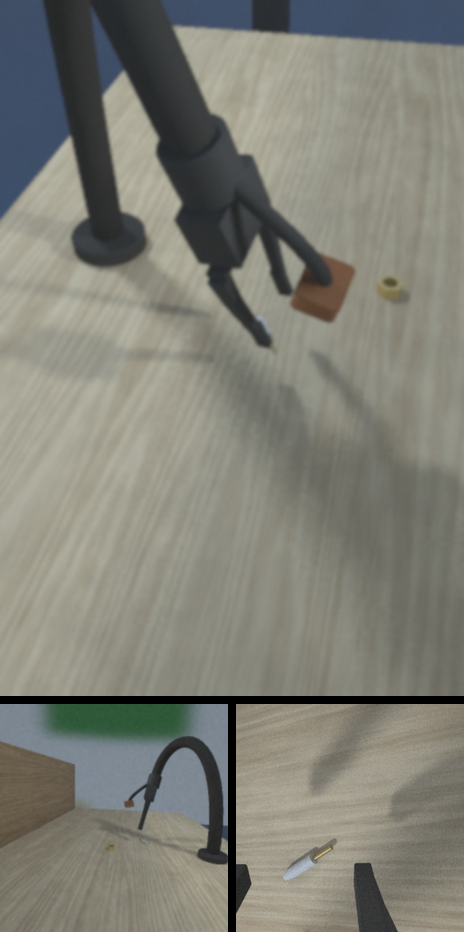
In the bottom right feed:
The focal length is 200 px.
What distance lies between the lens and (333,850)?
0.145m

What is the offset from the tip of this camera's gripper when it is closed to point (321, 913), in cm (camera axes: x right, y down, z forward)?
(0.1, 4.9, 6.1)

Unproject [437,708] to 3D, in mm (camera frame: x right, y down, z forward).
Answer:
(46, -58, 110)

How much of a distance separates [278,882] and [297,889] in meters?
0.017

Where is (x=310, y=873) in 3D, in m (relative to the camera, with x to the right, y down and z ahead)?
(-0.031, 0.043, 0.155)

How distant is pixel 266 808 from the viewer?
150mm

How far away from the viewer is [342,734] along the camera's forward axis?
124 millimetres

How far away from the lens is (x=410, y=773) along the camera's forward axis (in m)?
0.121

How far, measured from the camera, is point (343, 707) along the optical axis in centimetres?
12.1

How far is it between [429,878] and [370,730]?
10.0 cm

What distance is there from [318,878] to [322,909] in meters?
0.028

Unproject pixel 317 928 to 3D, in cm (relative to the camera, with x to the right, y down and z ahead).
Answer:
(-2.7, 9.3, 16.7)

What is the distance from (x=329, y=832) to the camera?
0.143 m

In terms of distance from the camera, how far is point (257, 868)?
0.167 m

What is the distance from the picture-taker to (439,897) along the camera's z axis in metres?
0.135

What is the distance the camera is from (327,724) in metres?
0.125

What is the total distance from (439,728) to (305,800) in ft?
0.304

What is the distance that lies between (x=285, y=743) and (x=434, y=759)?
95 millimetres

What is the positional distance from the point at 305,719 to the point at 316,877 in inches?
4.44
